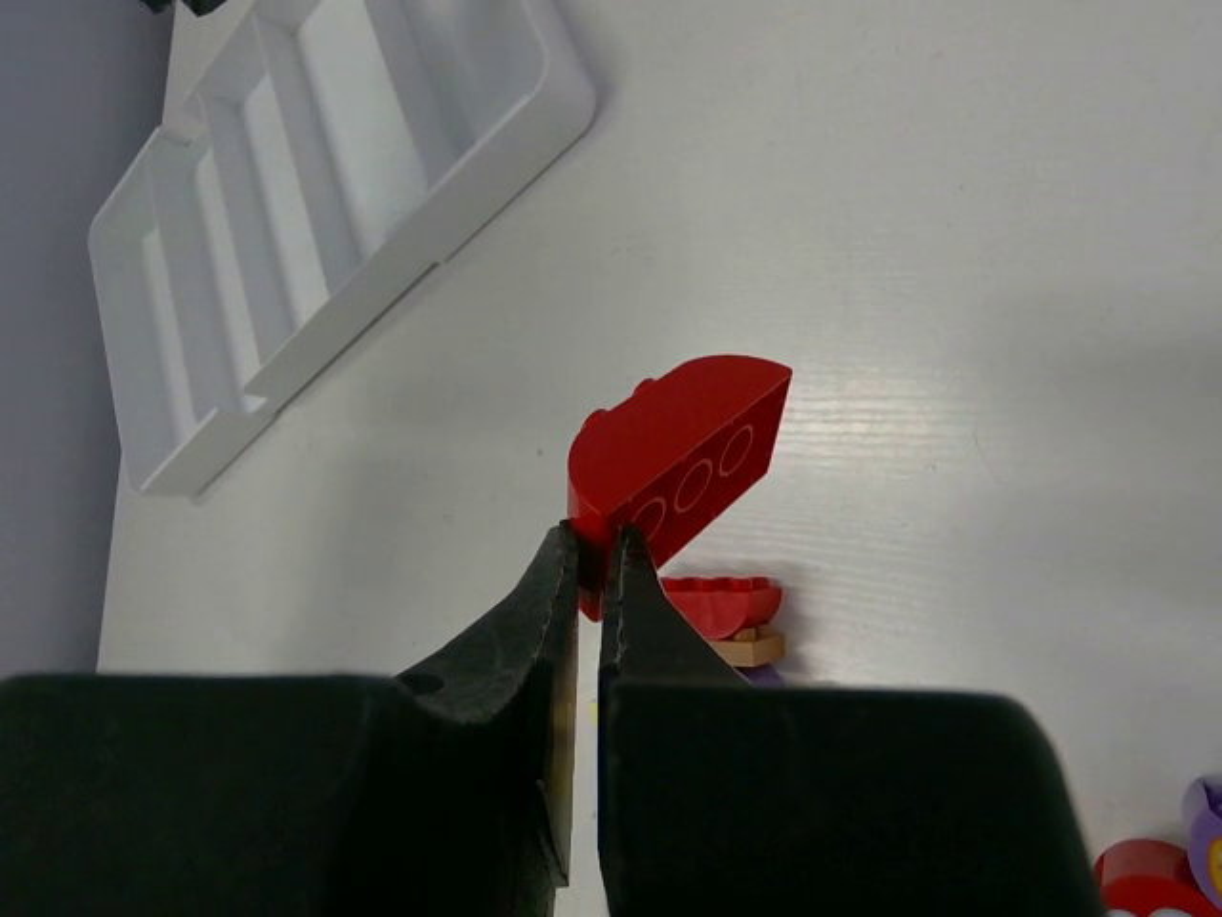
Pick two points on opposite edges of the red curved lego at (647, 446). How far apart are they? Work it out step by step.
Real size ≈ 3.4 cm
Opposite edges: (614, 407), (711, 520)
Size in the image = √((711 - 614)² + (520 - 407)²) = 149 px
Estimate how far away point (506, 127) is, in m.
0.363
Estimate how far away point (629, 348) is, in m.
0.362
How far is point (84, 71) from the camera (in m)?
0.674
